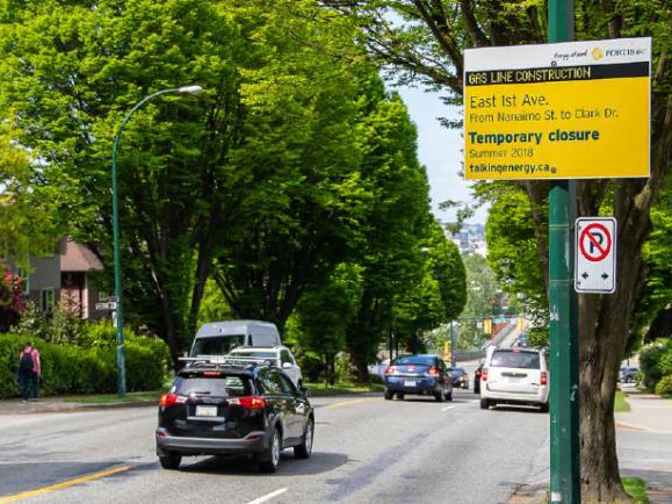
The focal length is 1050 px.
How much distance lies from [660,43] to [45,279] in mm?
48689

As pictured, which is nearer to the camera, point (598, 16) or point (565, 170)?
point (565, 170)

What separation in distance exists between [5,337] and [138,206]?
8361 millimetres

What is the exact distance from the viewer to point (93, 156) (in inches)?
1328

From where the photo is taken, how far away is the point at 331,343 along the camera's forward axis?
177 feet

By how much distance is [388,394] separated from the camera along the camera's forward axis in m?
34.7

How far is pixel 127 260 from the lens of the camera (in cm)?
3982

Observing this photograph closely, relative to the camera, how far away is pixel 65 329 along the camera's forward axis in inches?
1522

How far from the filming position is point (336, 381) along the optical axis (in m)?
61.5

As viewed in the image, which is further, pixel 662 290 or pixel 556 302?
pixel 662 290

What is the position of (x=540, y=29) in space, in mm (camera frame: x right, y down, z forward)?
(2500, -2723, 12807)

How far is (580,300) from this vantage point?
41.3 feet

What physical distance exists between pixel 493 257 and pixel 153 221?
2051 cm

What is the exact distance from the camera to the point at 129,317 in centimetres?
4089

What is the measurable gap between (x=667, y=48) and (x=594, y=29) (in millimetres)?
985

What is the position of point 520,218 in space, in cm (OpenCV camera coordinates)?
(646, -116, 3668)

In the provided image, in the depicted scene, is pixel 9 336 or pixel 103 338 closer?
pixel 9 336

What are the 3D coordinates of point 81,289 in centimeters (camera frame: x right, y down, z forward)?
(-1660, 247, 6999)

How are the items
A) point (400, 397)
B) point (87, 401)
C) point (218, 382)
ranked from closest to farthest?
1. point (218, 382)
2. point (87, 401)
3. point (400, 397)

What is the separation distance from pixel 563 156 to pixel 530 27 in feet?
11.7

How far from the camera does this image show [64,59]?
33.7 meters

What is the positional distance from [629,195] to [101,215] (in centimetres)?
2756

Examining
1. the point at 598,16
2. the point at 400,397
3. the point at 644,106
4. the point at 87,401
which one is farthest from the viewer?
the point at 400,397
